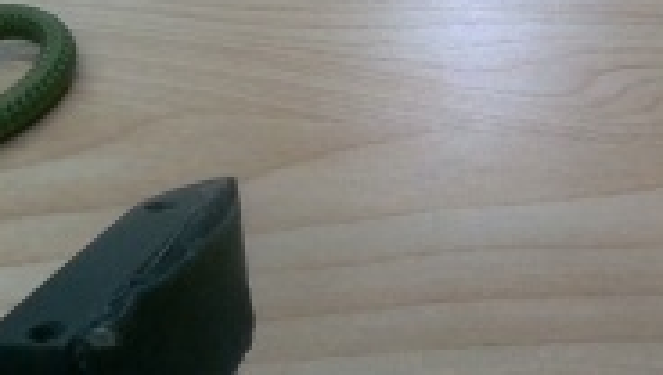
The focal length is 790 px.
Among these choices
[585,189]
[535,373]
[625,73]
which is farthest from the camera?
[625,73]

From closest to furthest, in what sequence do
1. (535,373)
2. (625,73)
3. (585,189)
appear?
(535,373) < (585,189) < (625,73)

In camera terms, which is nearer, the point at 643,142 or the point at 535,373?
the point at 535,373

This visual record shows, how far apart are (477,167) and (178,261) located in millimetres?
93

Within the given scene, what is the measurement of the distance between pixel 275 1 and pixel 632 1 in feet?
0.313

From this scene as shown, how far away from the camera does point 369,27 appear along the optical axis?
197mm

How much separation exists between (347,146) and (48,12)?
7.3 cm

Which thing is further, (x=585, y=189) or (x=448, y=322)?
(x=585, y=189)

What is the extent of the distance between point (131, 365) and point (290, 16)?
0.461 feet

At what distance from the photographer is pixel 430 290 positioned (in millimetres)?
142

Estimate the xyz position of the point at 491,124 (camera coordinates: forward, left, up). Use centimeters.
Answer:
(17.1, -3.6, 1.4)

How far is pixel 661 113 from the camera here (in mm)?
173

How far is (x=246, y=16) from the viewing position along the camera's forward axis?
0.200 meters

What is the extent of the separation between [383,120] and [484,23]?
4.6 centimetres

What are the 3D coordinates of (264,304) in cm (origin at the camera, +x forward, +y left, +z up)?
(14.2, 1.1, -2.0)

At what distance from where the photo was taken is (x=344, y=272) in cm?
14.6

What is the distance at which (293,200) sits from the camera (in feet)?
0.520

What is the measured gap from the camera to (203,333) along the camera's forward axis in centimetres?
8.6

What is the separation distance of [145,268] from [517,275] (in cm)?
8.3

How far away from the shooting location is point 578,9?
0.201 metres

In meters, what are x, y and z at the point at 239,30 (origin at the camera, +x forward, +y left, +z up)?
(0.196, 0.021, 0.038)

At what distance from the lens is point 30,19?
0.607 ft
